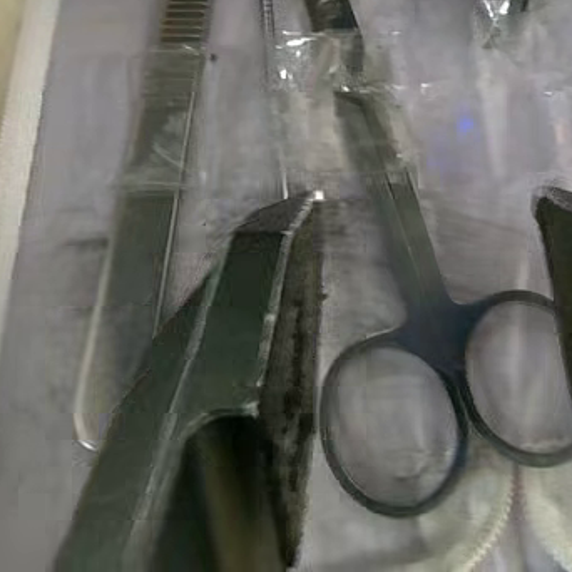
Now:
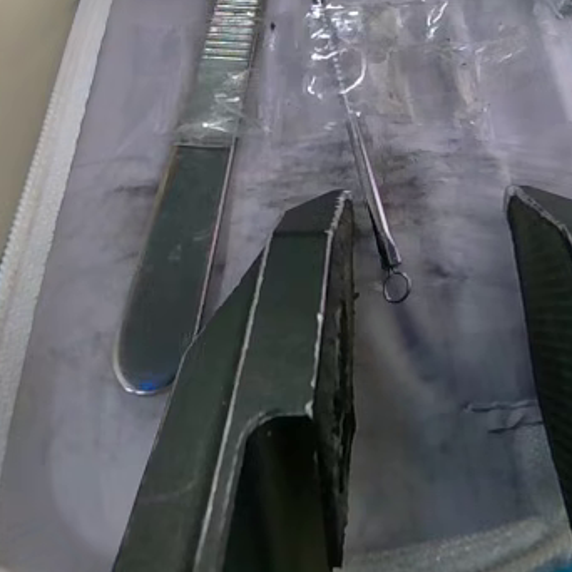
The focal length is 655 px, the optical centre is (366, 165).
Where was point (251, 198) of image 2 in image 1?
[193, 251]
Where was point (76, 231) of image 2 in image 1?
[31, 286]
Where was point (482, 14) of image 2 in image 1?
[422, 44]
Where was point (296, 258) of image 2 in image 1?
on the gripper
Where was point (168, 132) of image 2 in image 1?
[113, 181]
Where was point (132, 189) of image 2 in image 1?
[82, 243]
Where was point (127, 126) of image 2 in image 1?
[73, 176]
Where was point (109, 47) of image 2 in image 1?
[53, 83]
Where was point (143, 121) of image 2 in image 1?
[87, 171]
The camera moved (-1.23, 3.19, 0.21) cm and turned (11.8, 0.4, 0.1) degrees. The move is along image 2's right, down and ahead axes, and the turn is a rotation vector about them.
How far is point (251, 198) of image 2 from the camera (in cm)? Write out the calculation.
Same point in image 1: (193, 251)
Lens distortion: small
With the camera's turn undone = (193, 251) rotated by (-11.8, -0.4, -0.1) degrees = (179, 395)
Shift in y = 395 - 198 = 197 px
Pixels from centre = 395 - 165 = 230 px
Depth = (focal length * move down - pixels from centre * move ahead) / shift = (655 * 3.19 - 230 * 0.21) / 197 = (2089.45 - 48.3) / 197 = 2041.15 / 197 = 10.4 cm
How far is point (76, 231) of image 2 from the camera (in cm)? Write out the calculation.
Same point in image 1: (31, 286)
Lens distortion: small
With the camera's turn undone = (31, 286) rotated by (-11.8, -0.4, -0.1) degrees = (4, 435)
Shift in y = 435 - 231 = 204 px
Pixels from centre = 435 - 165 = 270 px
Depth = (focal length * move down - pixels from centre * move ahead) / shift = (655 * 3.19 - 270 * 0.21) / 204 = (2089.45 - 56.7) / 204 = 2032.75 / 204 = 10.0 cm
